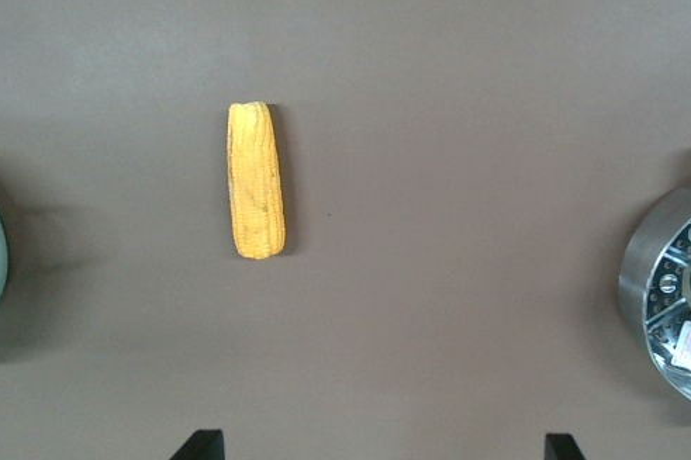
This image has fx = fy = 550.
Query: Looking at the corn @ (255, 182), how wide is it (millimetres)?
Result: 50
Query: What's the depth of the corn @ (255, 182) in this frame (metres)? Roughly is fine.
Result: 0.53
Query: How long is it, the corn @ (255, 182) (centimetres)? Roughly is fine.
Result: 15
